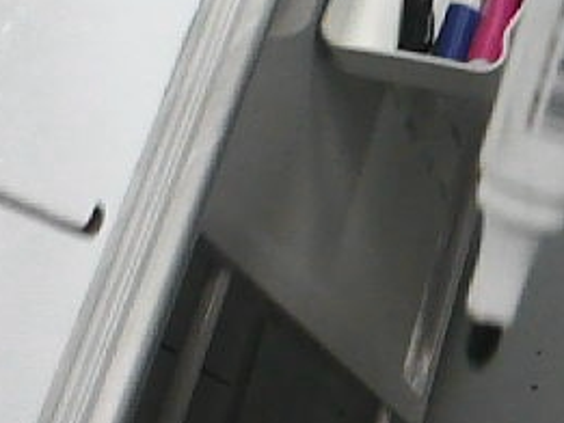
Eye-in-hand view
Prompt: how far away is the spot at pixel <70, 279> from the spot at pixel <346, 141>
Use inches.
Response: 9.6

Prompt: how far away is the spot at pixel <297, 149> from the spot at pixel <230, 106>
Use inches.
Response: 6.0

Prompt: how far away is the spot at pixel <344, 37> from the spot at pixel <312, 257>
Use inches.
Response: 3.9

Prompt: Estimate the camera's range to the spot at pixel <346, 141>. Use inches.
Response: 19.9

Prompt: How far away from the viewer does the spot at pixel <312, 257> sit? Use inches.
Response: 18.9

